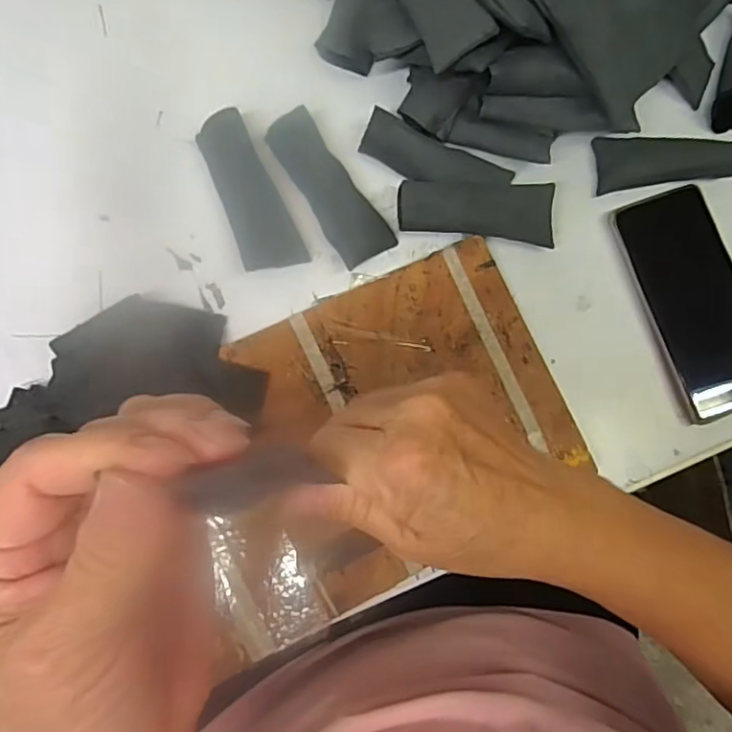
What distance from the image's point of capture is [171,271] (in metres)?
0.392

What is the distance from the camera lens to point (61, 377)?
364mm

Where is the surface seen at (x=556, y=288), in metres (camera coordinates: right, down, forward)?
(0.134, -0.054, 0.400)

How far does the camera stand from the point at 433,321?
38.1 cm

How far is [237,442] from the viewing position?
16.0 centimetres

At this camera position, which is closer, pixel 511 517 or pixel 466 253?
pixel 511 517

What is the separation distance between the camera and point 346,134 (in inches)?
15.59

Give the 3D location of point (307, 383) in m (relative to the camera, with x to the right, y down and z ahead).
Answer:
(-0.035, 0.011, 0.375)

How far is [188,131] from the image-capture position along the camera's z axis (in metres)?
0.399

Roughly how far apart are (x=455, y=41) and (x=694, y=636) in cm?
32.9

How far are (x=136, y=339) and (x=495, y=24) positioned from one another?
28.0 cm

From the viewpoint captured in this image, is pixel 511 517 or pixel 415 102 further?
pixel 415 102

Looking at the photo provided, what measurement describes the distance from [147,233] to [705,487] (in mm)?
655

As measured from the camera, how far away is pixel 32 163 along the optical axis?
0.399m

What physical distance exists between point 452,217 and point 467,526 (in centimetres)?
23.2

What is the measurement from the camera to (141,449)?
0.494ft

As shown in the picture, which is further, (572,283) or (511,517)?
(572,283)

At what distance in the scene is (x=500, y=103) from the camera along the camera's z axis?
375mm

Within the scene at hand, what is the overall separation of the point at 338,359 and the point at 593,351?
0.587 feet

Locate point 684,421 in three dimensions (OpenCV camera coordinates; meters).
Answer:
(0.221, 0.038, 0.387)

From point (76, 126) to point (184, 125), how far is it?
6.8 centimetres
